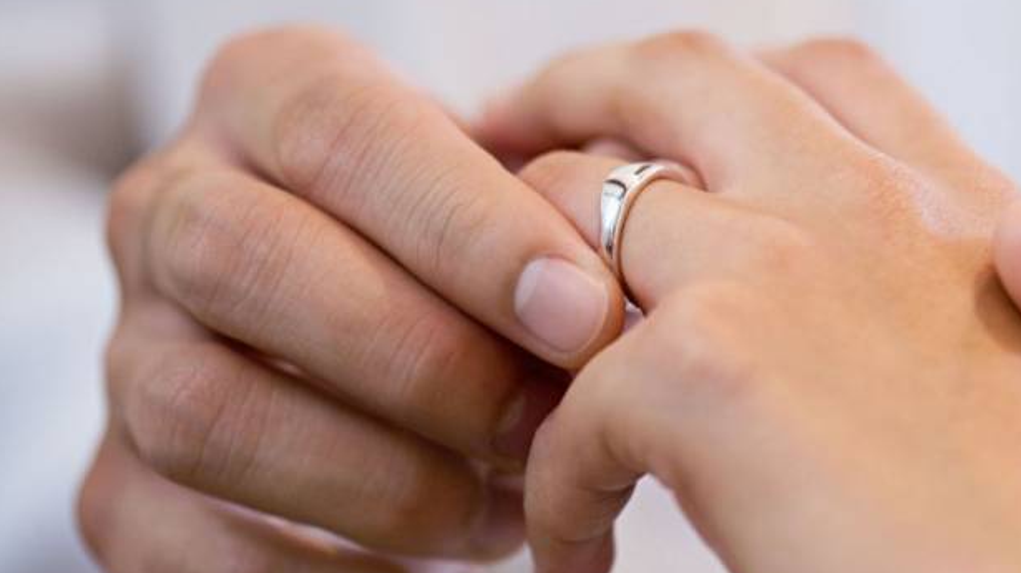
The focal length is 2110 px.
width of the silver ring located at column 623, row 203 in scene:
1.8 centimetres.
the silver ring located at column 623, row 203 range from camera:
33.6 centimetres.
